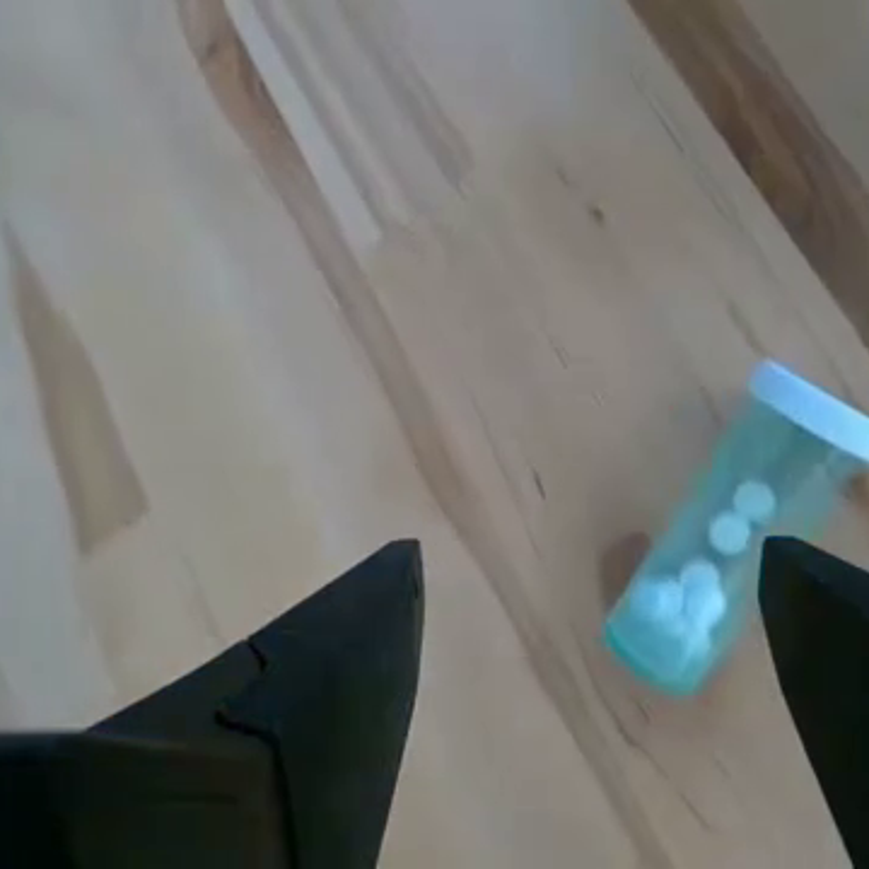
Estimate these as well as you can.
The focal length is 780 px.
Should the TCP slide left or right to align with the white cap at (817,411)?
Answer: right
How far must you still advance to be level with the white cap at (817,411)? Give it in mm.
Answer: 28 millimeters ahead.
